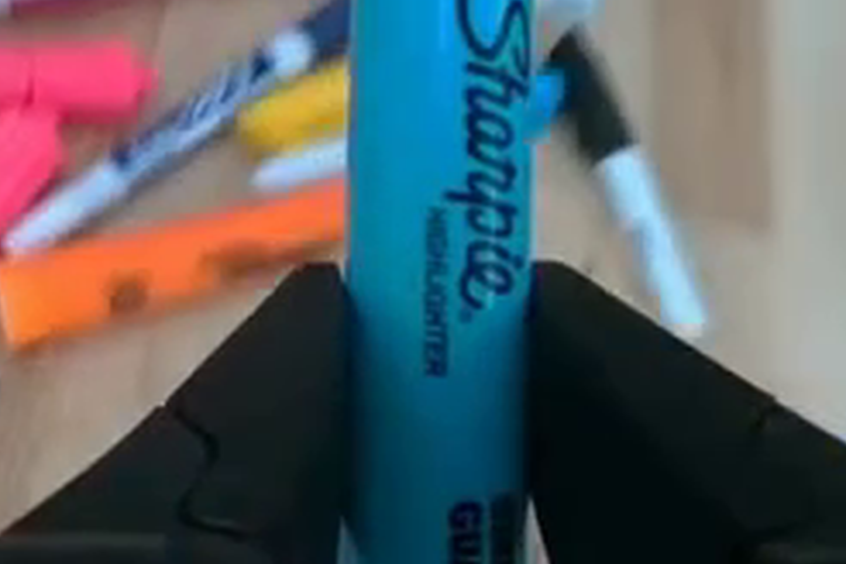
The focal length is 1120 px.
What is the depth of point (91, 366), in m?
0.244
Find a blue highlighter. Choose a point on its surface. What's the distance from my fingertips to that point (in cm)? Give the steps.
Where the fingertips would meet: at (441, 322), depth: about 11.0 cm
Blue highlighter: at (441, 15), depth: about 9.5 cm
Forward = object depth - fingertip depth = 9.5 - 11.0 = -1.5 cm
Right of the fingertips: about -0.1 cm
Down from the fingertips: about -2.9 cm
Distance = sqrt(forward^2 + right^2 + down^2) = sqrt((-1.5)^2 + (-0.1)^2 + (-2.9)^2) = 3.3 cm
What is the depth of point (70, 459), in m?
0.235
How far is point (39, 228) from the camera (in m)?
0.248
